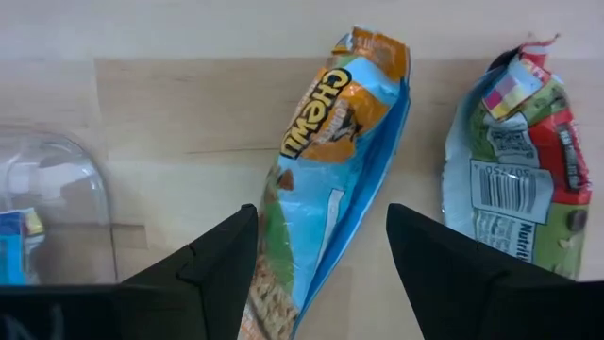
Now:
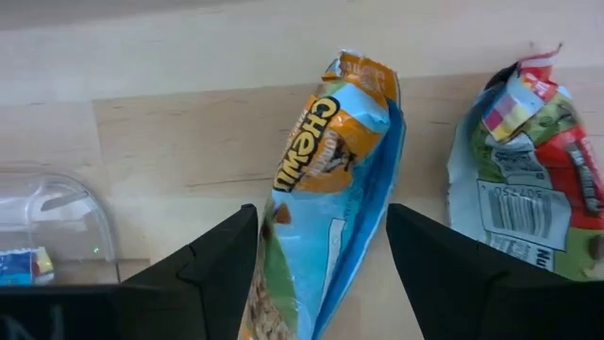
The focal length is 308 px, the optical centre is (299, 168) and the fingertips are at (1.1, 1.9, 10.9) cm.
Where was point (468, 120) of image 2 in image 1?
[469, 100]
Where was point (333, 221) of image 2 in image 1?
[333, 191]
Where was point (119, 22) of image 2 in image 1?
out of view
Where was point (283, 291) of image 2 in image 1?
[281, 255]
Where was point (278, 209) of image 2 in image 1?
[283, 175]
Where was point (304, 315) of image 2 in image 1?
[299, 279]
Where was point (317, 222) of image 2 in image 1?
[318, 191]
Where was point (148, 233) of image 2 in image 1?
[145, 198]
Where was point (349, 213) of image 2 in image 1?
[348, 185]
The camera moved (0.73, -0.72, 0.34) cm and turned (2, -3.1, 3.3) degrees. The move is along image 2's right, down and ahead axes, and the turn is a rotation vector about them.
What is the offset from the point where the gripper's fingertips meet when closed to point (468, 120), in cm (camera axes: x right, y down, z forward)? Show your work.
Match in image 1: (469, 100)
Lens distortion: small
With the camera's turn undone = (469, 100) rotated by (-2, 3.1, -3.3) degrees = (486, 99)
Shift in y = 99 - 120 = -21 px
Pixels from centre = 99 - 168 = -69 px
Depth = (focal length · move down - pixels from centre · move ahead) / shift = (308 · (-0.72) - (-69) · 0.34) / (-21) = (-221.76 - (-23.46)) / (-21) = -198.3 / (-21) = 9.4 cm
Right of the camera = (x - centre x) · depth / focal length = (468 - 299) · 9.4 / 308 = 5.2 cm
Down from the camera = (y - centre y) · depth / focal length = (120 - 168) · 9.4 / 308 = -1.5 cm
From the fingertips = (right, down, depth) - fingertips = (5.2, -1.5, 9.4) - (1.1, 1.9, 10.9) = (4.1, -3.4, -1.5) cm
Would the fingertips close on that exact spot? no
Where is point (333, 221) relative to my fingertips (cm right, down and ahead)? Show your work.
Match in image 1: (333, 191)
Lens distortion: small
With the camera's turn undone = (333, 191) rotated by (-2, 3.1, -3.3) degrees = (352, 200)
Shift in y = 200 - 221 = -21 px
Pixels from centre = 200 - 168 = 32 px
Depth = (focal length · move down - pixels from centre · move ahead) / shift = (308 · (-0.72) - 32 · 0.34) / (-21) = (-221.76 - 10.88) / (-21) = -232.64 / (-21) = 11.1 cm
Right of the camera = (x - centre x) · depth / focal length = (333 - 299) · 11.1 / 308 = 1.2 cm
Down from the camera = (y - centre y) · depth / focal length = (221 - 168) · 11.1 / 308 = 1.9 cm
From the fingertips = (right, down, depth) - fingertips = (1.2, 1.9, 11.1) - (1.1, 1.9, 10.9) = (0.1, 0.0, 0.2) cm
Would the fingertips close on that exact spot? yes
